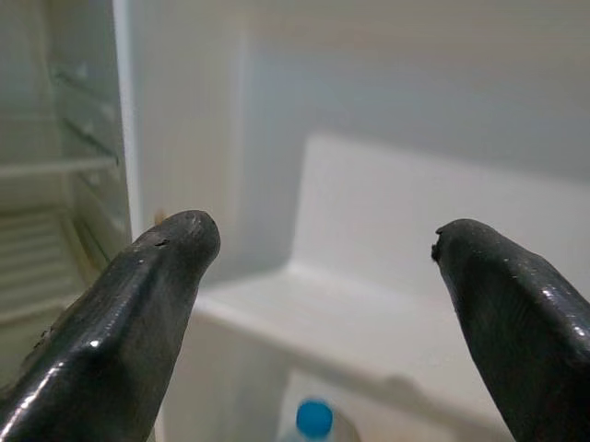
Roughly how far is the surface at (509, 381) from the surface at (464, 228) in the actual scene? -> 1.4 in
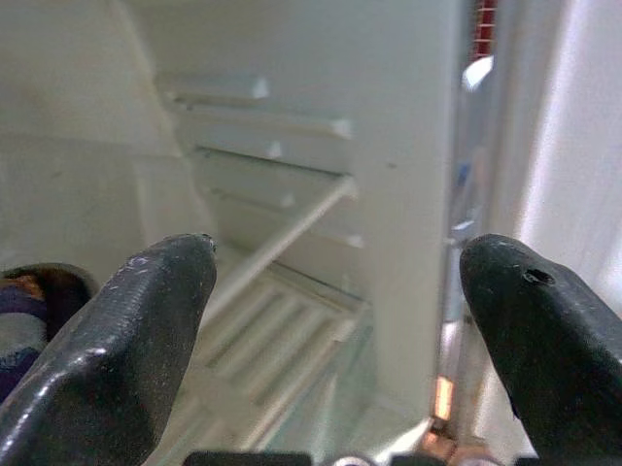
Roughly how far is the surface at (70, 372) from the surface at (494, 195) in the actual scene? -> 12.3 in
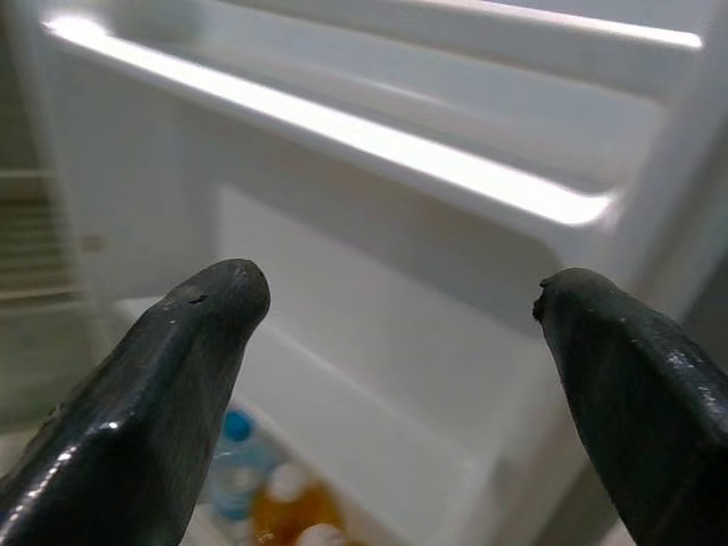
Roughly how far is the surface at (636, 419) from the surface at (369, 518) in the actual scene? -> 8.9 in
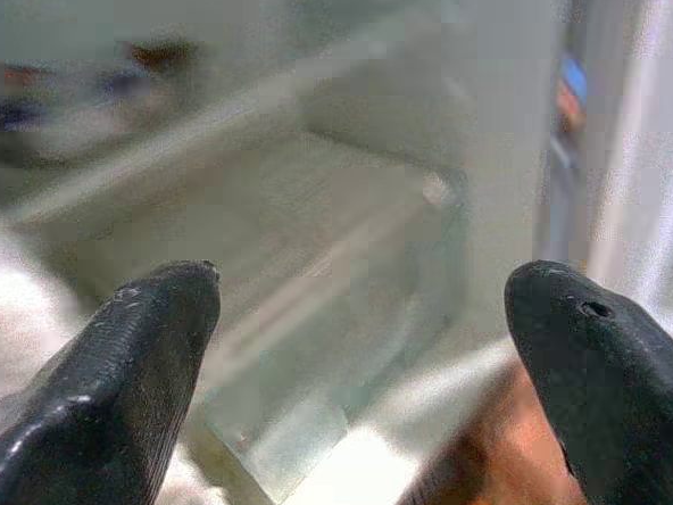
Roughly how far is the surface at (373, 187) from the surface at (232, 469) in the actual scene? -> 12.3 in
